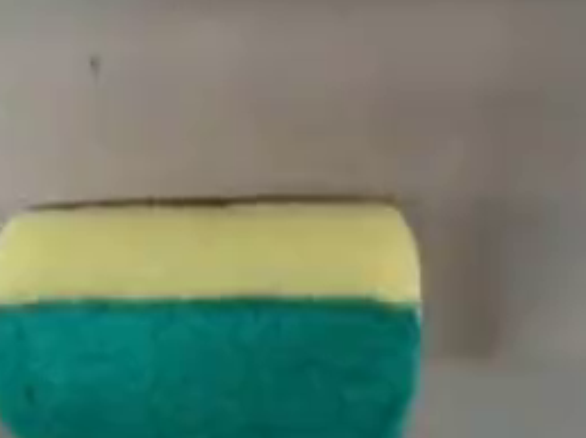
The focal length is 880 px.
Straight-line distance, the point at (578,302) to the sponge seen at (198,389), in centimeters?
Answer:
7.0 cm
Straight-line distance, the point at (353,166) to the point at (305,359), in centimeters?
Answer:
3.4 cm
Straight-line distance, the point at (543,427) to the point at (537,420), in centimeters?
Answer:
0.2 cm
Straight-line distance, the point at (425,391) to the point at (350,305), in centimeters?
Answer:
4.8 cm
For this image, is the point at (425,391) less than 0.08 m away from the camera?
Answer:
no
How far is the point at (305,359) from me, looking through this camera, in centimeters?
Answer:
12.7 cm
